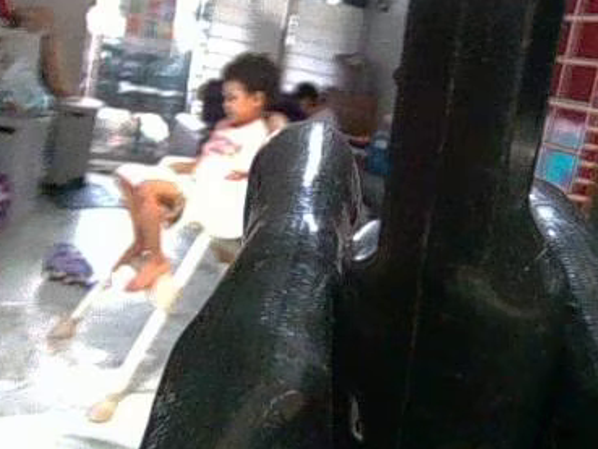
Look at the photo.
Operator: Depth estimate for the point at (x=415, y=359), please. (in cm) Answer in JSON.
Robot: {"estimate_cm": 6.2}
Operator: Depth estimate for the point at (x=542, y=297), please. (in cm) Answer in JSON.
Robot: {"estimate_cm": 6.0}
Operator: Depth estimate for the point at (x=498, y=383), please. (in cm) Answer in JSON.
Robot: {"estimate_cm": 6.0}
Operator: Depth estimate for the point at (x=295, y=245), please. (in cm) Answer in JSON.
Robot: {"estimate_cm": 7.2}
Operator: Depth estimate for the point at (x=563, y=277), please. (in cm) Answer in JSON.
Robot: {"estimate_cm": 6.4}
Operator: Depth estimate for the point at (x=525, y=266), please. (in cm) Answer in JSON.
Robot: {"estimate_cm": 6.0}
